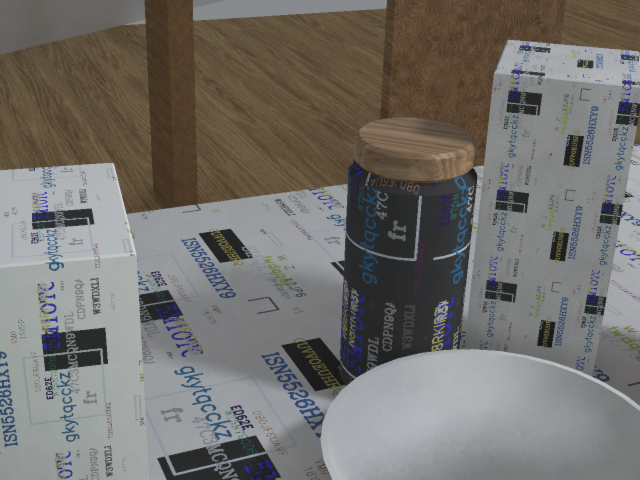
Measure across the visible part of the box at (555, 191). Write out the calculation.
Real size ≈ 16.8 cm
Edge pixels: (537, 357), (572, 45)
Apparent size = √((572 - 537)² + (357 - 45)²) = 314 px
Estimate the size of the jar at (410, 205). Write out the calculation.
Real size ≈ 12.7 cm
Edge pixels: (404, 356), (415, 118)
Apparent size = √((415 - 404)² + (356 - 118)²) = 238 px
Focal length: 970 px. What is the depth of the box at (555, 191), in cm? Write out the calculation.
Depth = focal length · real size / apparent size = 970 · 16.8 / 314 = 51.9 cm
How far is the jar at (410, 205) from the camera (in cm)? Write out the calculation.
Depth = focal length · real size / apparent size = 970 · 12.7 / 238 = 51.8 cm
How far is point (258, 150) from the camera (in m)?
3.075
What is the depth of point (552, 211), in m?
0.493
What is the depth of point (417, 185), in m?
0.481
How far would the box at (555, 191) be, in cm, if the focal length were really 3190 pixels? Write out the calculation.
Depth = focal length · real size / apparent size = 3190 · 16.8 / 314 = 170.7 cm
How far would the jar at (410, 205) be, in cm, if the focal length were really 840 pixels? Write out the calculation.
Depth = focal length · real size / apparent size = 840 · 12.7 / 238 = 44.8 cm
